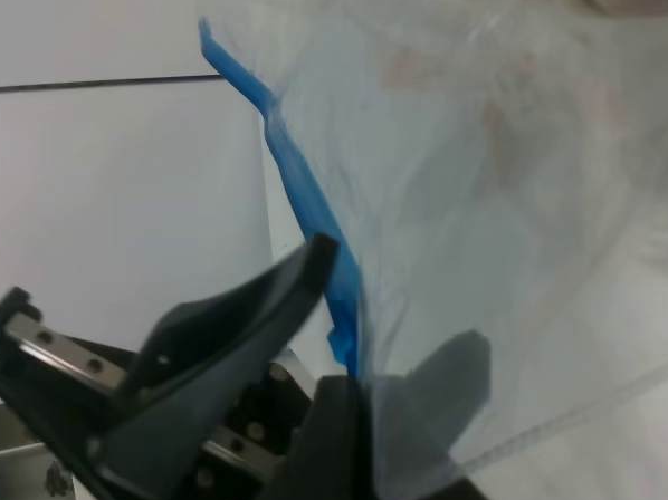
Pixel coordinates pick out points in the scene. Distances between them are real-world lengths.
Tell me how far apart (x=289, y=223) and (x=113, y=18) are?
0.926ft

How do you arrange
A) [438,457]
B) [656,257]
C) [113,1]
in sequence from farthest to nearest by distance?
[113,1] > [656,257] > [438,457]

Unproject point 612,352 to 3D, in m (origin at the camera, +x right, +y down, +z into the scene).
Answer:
(0.123, 0.045, 0.299)

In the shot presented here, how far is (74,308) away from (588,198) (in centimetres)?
66.5

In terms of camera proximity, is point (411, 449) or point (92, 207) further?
point (92, 207)

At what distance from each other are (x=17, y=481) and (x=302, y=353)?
6.350ft

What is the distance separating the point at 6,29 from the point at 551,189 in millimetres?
590

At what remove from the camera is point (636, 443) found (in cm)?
29.1

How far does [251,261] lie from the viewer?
2.819 feet

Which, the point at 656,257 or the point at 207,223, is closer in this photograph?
the point at 656,257

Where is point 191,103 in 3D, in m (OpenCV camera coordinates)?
(-0.160, -0.166, 0.763)

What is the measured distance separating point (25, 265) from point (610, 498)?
67.3 centimetres

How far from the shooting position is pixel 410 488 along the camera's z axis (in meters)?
0.082

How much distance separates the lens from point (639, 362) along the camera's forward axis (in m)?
0.286

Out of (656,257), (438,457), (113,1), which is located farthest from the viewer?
(113,1)

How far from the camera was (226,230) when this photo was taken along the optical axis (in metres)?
0.833

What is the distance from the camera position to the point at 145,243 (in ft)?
2.651

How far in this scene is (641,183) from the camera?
0.918 feet

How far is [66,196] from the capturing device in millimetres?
760

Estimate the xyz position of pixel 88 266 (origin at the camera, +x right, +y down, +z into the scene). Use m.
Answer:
(-0.288, 0.019, 0.797)

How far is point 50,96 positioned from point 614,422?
2.095 ft

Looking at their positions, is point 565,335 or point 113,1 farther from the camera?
point 113,1

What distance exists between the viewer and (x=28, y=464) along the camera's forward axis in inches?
90.70
